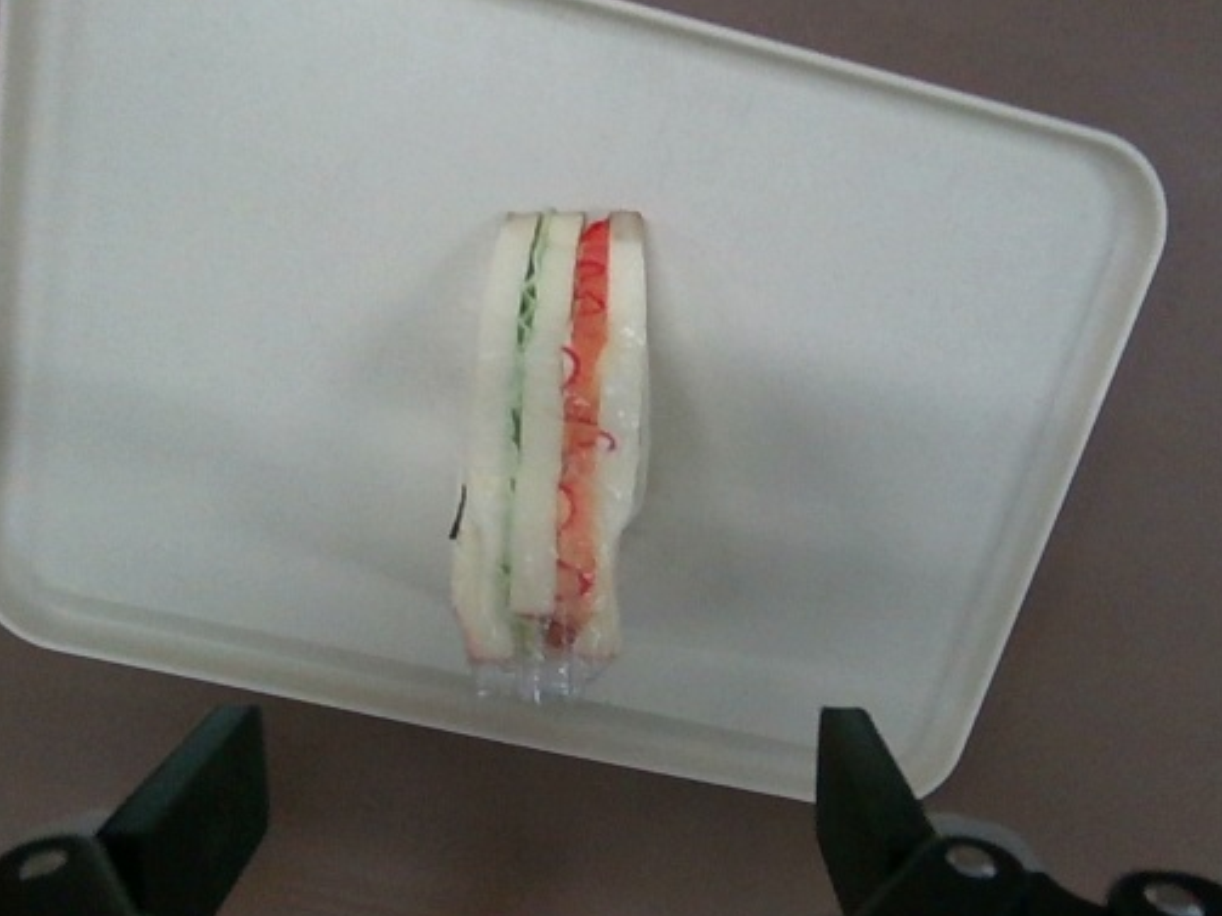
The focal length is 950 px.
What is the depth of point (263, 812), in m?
0.157
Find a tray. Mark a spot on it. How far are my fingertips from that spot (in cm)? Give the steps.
Where the fingertips would meet: pixel (548, 720), depth ≈ 16.3 cm
Tray: pixel (275, 120), depth ≈ 30.4 cm
Forward = object depth - fingertip depth = 30.4 - 16.3 = 14.1 cm
Right of the fingertips ≈ -9.9 cm
Down from the fingertips ≈ -14.9 cm
Distance = √(forward² + right² + down²) = √(14.1² + (-9.9)² + (-14.9)²) = 22.8 cm
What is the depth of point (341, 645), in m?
0.357
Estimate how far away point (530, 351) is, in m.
0.263
